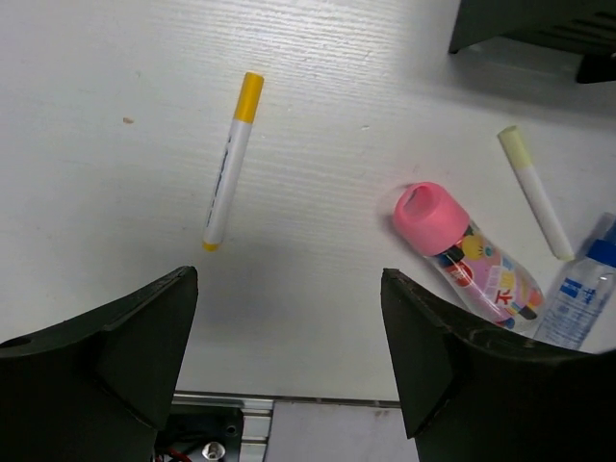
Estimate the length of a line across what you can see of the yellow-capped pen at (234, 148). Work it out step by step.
True size ≈ 12.5 cm
Opposite edges: (208, 251), (254, 74)
Size in the image = √((254 − 208)² + (251 − 74)²) = 183 px
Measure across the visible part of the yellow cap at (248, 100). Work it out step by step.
True size ≈ 3.0 cm
Opposite edges: (243, 120), (255, 74)
Size in the image = √((255 − 243)² + (120 − 74)²) = 48 px
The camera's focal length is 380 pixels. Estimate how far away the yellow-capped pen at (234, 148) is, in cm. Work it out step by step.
Distance = focal length × true size / size in the image = 380 × 12.5 / 183 = 26.0 cm
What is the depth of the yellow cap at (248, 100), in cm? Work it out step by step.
Distance = focal length × true size / size in the image = 380 × 3.0 / 48 = 23.8 cm
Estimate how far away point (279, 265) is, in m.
0.28
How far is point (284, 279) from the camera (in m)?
0.29
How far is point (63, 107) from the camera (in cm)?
23.9
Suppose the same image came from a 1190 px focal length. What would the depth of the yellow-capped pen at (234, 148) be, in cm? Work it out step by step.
Distance = focal length × true size / size in the image = 1190 × 12.5 / 183 = 81.3 cm
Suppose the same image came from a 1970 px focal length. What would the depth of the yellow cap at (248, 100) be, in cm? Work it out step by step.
Distance = focal length × true size / size in the image = 1970 × 3.0 / 48 = 123.1 cm
